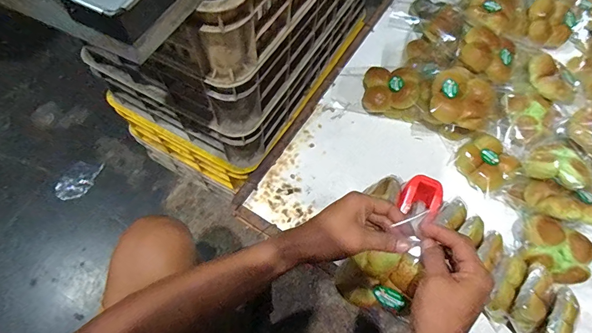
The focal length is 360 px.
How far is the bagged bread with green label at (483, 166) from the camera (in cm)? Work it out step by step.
Opposite edges: (465, 142), (504, 184)
Physical size: about 11.4 cm
Size in the image = sqrt((504 - 465)^2 + (184 - 142)^2) = 57 px
Distance = focal length * physical size / size in the image = 360 * 11.4 / 57 = 72.0 cm
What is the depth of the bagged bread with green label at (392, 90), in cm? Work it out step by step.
Opposite edges: (363, 93), (421, 93)
Physical size: about 12.7 cm
Size in the image = 421 - 363 = 58 px
Distance = focal length * physical size / size in the image = 360 * 12.7 / 58 = 78.8 cm
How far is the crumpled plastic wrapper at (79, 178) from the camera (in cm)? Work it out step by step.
Opposite edges: (97, 163), (63, 200)
Physical size: about 14.3 cm
Size in the image = sqrt((97 - 63)^2 + (200 - 163)^2) = 50 px
Distance = focal length * physical size / size in the image = 360 * 14.3 / 50 = 103.0 cm
